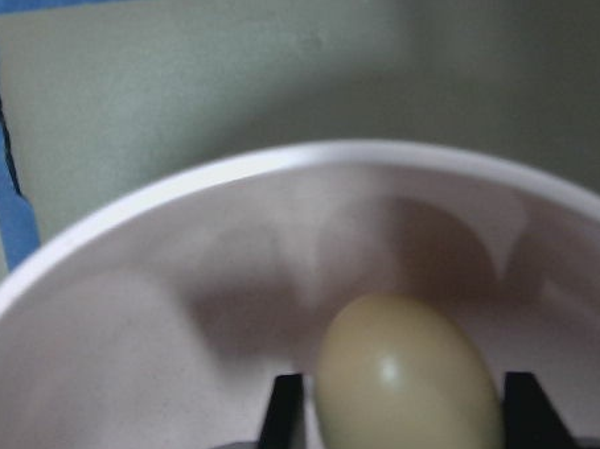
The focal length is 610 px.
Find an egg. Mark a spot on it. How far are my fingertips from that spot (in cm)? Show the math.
Where the fingertips would meet: pixel (402, 410), depth: about 16.0 cm
Egg: pixel (406, 396), depth: about 12.9 cm
Ahead = object depth - fingertip depth = 12.9 - 16.0 = -3.1 cm
Right of the fingertips: about -0.2 cm
Down from the fingertips: about -1.4 cm
Distance = sqrt(ahead^2 + right^2 + down^2) = sqrt((-3.1)^2 + (-0.2)^2 + (-1.4)^2) = 3.4 cm
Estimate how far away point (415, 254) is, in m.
0.16
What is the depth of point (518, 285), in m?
0.16
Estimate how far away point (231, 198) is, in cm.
15.6
